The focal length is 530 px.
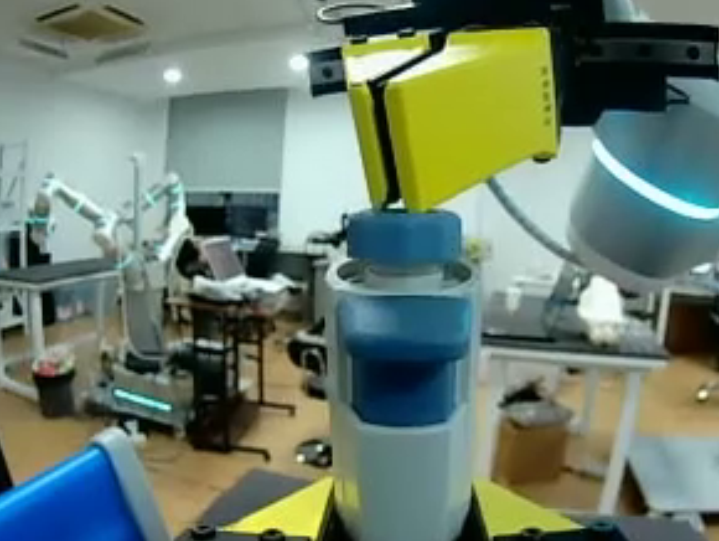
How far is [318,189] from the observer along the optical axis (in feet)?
18.51

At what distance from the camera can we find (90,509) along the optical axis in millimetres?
245

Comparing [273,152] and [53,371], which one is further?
[273,152]

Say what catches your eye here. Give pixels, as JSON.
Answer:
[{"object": "plunger", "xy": [402, 241]}]

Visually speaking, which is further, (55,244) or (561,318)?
(55,244)

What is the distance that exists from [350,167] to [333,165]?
0.21 m

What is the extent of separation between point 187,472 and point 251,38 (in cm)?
323.0

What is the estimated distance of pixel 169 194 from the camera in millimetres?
3406

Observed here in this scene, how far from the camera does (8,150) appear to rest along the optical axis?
402.8 cm

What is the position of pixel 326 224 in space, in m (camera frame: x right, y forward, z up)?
(-0.357, 5.604, 0.488)

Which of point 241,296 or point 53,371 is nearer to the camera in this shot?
point 241,296

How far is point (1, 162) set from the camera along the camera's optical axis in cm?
396.5

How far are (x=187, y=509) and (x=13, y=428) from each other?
4.200 feet

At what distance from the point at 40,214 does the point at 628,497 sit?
3.23 meters

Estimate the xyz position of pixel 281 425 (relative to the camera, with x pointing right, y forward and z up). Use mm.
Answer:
(-433, 2776, -844)

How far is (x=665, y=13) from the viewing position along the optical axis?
2735 mm

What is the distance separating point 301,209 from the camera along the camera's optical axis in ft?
18.77

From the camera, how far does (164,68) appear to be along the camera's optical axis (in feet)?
15.43
